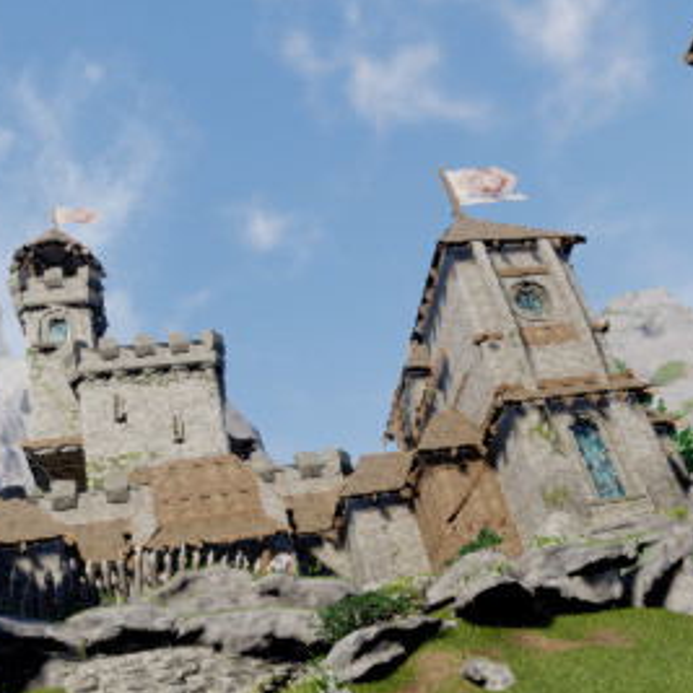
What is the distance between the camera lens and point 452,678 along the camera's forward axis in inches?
651

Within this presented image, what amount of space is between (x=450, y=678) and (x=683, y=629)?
6.02m

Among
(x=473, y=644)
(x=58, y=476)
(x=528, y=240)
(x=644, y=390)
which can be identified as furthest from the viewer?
(x=58, y=476)

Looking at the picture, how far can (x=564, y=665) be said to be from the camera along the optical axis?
16.6 metres

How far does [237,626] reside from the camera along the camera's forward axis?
2341 centimetres

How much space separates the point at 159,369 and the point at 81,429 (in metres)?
7.28

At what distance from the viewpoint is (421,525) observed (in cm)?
3576

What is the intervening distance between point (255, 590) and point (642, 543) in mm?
13179

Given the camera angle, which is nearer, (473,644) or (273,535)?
(473,644)

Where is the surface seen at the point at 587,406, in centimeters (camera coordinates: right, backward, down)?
(1018, -3407, 264)

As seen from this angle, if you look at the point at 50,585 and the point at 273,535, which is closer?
the point at 50,585

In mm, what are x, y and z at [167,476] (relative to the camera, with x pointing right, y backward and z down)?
(-7648, -36418, 5880)

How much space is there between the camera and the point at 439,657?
1730 cm

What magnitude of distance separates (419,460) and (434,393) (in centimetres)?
800

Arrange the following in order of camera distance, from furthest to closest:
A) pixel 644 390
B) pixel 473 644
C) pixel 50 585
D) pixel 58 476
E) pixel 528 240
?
pixel 58 476 > pixel 528 240 > pixel 644 390 > pixel 50 585 > pixel 473 644

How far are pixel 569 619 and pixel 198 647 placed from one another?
10.8 m

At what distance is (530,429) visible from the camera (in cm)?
3288

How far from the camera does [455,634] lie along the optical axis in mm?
18262

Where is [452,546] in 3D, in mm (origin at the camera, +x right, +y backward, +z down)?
(4331, -32214, 8127)

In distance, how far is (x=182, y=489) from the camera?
119 ft

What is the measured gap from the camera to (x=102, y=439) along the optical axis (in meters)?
60.5

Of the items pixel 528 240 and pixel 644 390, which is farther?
pixel 528 240

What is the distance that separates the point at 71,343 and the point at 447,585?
5025cm
